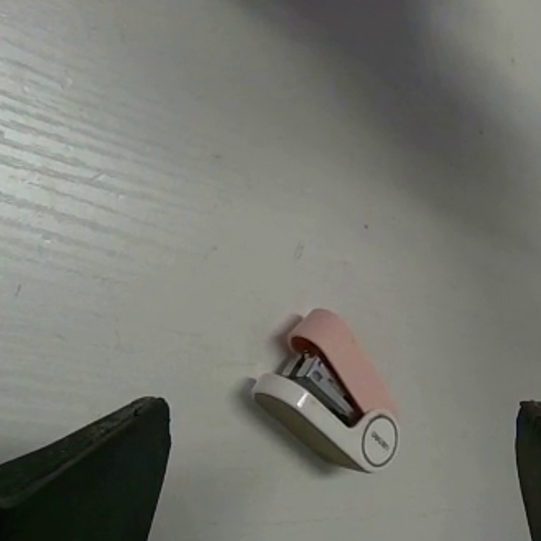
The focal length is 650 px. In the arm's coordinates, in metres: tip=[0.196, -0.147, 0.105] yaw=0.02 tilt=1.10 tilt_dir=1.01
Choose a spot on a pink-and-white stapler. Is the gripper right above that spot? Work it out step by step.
Pink-and-white stapler: pixel (328, 410)
Spot straight below the gripper: (139, 383)
Offset right in the picture ≈ 0.060 m
Offset up in the picture ≈ -0.012 m
Picture right, in the arm's axes = (cos(yaw), sin(yaw)) = (cos(0.02), sin(0.02)) = (1.000, 0.020)
Picture up, in the arm's axes = (-sin(yaw), cos(yaw)) = (-0.020, 1.000)
Move = offset right × picture right + offset up × picture up = 0.060 × (1.000, 0.020) + (-0.012) × (-0.020, 1.000) = (0.060, -0.011) m
New position = tip + move = (0.196, -0.147) + (0.060, -0.011) = (0.256, -0.158) m
Length of the move = √(0.060² + (-0.011)²) = 0.061 m
Lined up (within 0.02 m)? 0.061 ≥ 0.02, so no
